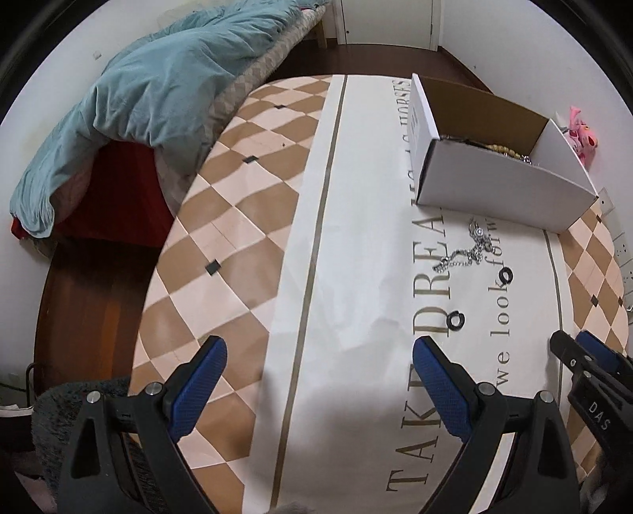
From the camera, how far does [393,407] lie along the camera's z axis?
131mm

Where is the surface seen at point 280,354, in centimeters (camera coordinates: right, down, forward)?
(-2.5, 5.7, 15.4)

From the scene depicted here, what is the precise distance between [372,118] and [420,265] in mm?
192

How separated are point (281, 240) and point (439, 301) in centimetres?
12.7

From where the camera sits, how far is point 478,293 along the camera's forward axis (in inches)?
5.97

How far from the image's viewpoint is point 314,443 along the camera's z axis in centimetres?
12.7

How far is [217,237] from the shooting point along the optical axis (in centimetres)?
19.8

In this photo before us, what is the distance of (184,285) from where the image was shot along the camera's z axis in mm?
184

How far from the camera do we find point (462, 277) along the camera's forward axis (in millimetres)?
158

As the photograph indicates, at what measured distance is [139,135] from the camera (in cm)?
22.9

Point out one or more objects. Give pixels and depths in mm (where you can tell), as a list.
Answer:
- silver chain (463,254)
- white cardboard box (503,186): 137 mm
- black ring (455,321)
- counter (356,237): 181 mm

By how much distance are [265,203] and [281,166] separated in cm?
4.9

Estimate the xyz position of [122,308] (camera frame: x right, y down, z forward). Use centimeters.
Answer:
(-75.6, 15.1, 70.8)

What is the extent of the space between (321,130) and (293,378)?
0.806 ft

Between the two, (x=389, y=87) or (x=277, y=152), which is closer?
(x=277, y=152)

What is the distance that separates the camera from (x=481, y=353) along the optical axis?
0.442ft

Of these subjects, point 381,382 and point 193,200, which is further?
point 193,200

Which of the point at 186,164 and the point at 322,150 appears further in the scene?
the point at 186,164
